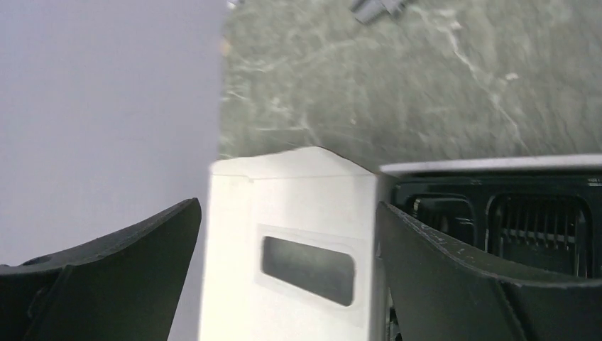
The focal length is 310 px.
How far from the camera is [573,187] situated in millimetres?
177

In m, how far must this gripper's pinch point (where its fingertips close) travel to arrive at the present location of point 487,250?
0.148

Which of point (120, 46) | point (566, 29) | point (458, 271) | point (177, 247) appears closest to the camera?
point (458, 271)

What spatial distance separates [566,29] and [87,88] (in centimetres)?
50.3

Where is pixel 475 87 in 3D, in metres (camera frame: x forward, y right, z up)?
(0.268, 0.155, 0.075)

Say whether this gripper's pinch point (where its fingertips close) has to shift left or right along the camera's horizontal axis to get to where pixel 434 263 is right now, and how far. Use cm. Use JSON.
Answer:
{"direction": "right", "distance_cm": 4.4}

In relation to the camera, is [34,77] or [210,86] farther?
[210,86]

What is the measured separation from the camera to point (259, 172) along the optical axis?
0.384 metres

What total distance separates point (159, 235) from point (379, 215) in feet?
0.314

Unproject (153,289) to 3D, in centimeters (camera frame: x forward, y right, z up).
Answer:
(10.3, -4.9, -4.0)

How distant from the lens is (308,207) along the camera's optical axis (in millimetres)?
323

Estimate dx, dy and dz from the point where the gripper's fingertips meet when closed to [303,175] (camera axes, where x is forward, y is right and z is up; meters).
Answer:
(0.183, 0.010, 0.014)

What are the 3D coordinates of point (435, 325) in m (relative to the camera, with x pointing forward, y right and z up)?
(0.085, 0.038, -0.042)

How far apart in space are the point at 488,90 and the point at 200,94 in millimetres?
425

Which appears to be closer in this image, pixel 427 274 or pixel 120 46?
pixel 427 274

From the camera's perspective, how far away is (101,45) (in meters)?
0.409

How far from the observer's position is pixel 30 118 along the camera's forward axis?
0.346 m

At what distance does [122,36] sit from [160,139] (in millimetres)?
152

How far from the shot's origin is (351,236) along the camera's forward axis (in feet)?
0.895

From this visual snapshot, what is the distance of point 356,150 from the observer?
0.345 meters

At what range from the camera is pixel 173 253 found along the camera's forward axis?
0.388ft

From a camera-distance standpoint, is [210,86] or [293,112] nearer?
[293,112]

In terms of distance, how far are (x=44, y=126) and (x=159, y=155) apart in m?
0.138

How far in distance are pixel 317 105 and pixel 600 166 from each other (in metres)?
0.277

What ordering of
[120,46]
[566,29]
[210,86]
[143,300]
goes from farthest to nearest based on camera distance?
1. [210,86]
2. [120,46]
3. [566,29]
4. [143,300]

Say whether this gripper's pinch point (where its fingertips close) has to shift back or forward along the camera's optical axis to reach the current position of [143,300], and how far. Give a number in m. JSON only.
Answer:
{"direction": "back", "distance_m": 0.053}

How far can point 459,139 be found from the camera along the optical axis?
273mm
